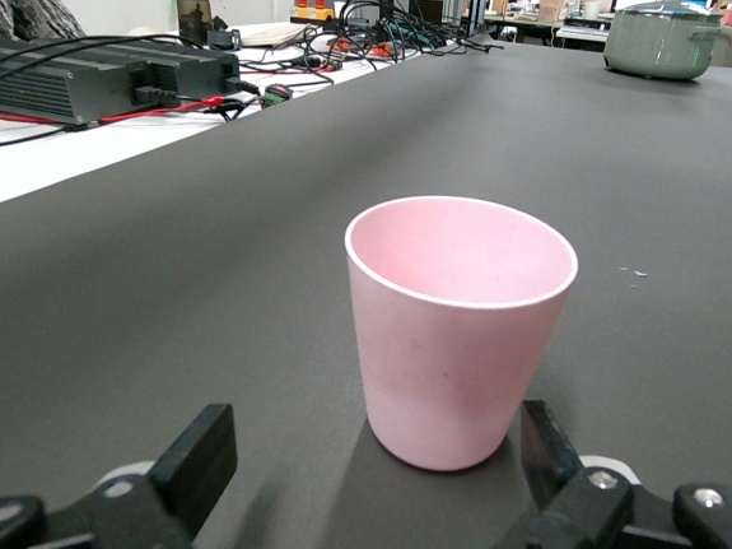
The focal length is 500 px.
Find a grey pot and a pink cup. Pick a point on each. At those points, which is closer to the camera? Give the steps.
Grey pot: at (663, 38), depth ≈ 110.6 cm
Pink cup: at (462, 280), depth ≈ 20.3 cm
Depths: 20.3 < 110.6
Answer: pink cup
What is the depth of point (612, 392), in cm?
22.5
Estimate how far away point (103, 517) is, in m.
0.097
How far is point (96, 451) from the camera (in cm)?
17.8
